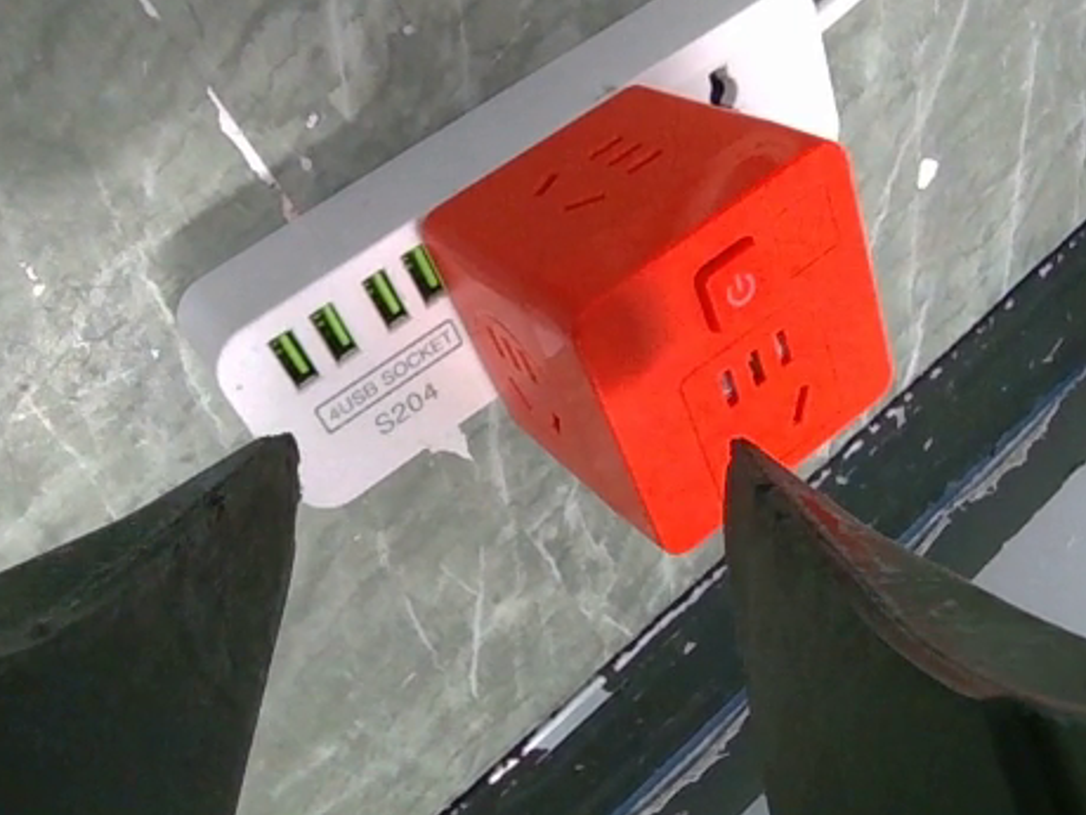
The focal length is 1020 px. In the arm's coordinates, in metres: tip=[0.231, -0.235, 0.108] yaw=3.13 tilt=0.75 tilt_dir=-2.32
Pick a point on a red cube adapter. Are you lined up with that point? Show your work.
Red cube adapter: at (652, 258)
Where the gripper would land, going straight down: (339, 325)
Gap right in the picture ≈ 0.030 m
Gap up in the picture ≈ 0.024 m
Picture right, in the arm's axes = (cos(yaw), sin(yaw)) = (cos(3.13), sin(3.13)) = (-1.000, 0.012)
Picture up, in the arm's axes = (-sin(yaw), cos(yaw)) = (-0.012, -1.000)
Move = gap right × picture right + gap up × picture up = 0.030 × (-1.000, 0.012) + 0.024 × (-0.012, -1.000) = (-0.030, -0.024) m
New position = tip + move = (0.231, -0.235) + (-0.030, -0.024) = (0.201, -0.259) m
Length of the move = √((-0.030)² + (-0.024)²) = 0.038 m
Lined up (within 0.02 m)? 0.038 ≥ 0.02, so no
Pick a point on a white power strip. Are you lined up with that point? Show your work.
White power strip: at (319, 322)
Where the gripper would land, going straight down: (339, 325)
Gap right in the picture ≈ -0.004 m
Gap up in the picture ≈ 0.001 m
Picture right, in the arm's axes = (cos(yaw), sin(yaw)) = (cos(3.13), sin(3.13)) = (-1.000, 0.012)
Picture up, in the arm's axes = (-sin(yaw), cos(yaw)) = (-0.012, -1.000)
Move = gap right × picture right + gap up × picture up = -0.004 × (-1.000, 0.012) + 0.001 × (-0.012, -1.000) = (0.004, -0.001) m
New position = tip + move = (0.231, -0.235) + (0.004, -0.001) = (0.235, -0.236) m
Length of the move = √(0.004² + (-0.001)²) = 0.004 m
Lined up (within 0.02 m)? 0.004 < 0.02, so yes
